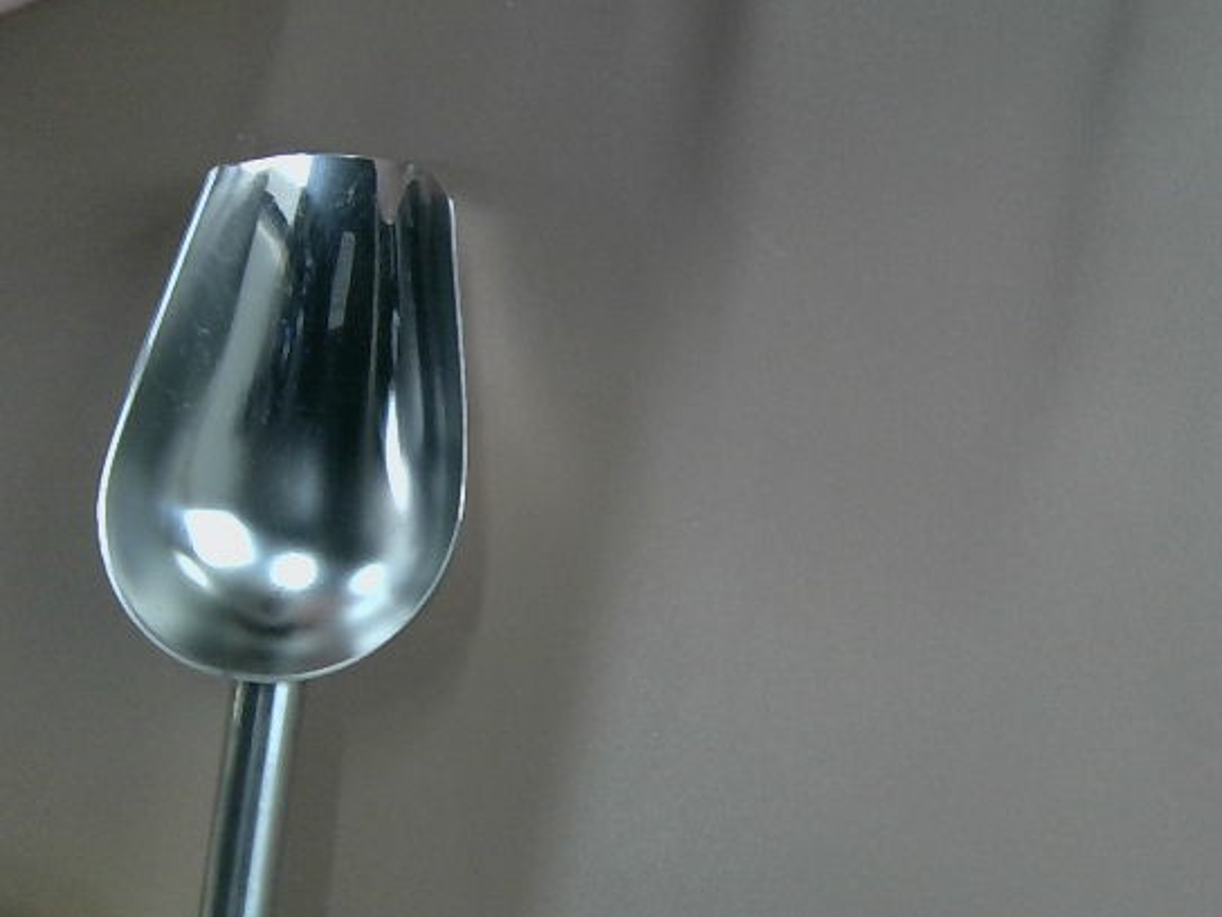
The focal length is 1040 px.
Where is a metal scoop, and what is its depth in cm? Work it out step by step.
Location: (284, 446)
Edges: (98, 507), (419, 610)
Size in the image = √((419 - 98)² + (610 - 507)²) = 337 px
Physical size ≈ 8.8 cm
Depth = focal length · physical size / size in the image = 1040 · 8.8 / 337 = 27.2 cm
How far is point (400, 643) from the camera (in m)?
0.311
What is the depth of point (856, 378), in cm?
30.0
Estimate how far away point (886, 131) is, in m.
0.294
